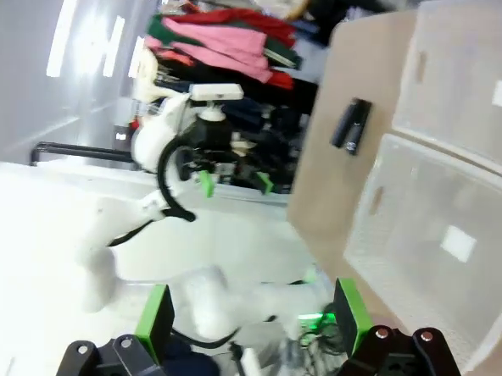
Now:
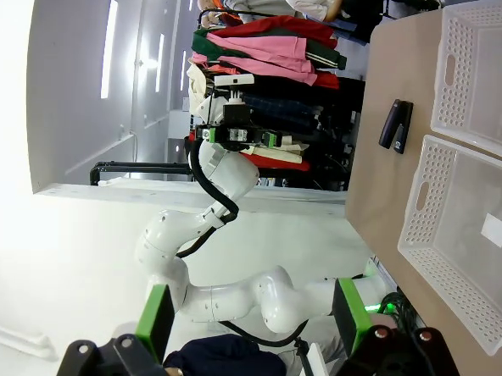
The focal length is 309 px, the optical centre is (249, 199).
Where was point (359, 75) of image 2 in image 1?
[313, 79]
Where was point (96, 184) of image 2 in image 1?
[34, 164]
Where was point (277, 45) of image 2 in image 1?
[234, 37]
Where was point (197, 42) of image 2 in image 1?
[153, 26]
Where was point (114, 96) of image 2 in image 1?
[64, 76]
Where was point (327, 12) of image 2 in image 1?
[290, 11]
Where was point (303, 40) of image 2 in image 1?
[262, 35]
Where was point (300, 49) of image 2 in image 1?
[257, 44]
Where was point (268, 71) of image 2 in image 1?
[221, 63]
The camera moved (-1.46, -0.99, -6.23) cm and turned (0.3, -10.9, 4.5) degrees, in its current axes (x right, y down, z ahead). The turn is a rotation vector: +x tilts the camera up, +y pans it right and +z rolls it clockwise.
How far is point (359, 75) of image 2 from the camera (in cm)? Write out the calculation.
Same point in image 1: (313, 79)
Lens distortion: too large to triangulate
Depth ≈ 211.2 cm
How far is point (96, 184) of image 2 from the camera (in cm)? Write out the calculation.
Same point in image 1: (34, 164)
Lens distortion: too large to triangulate
Depth ≈ 211.6 cm
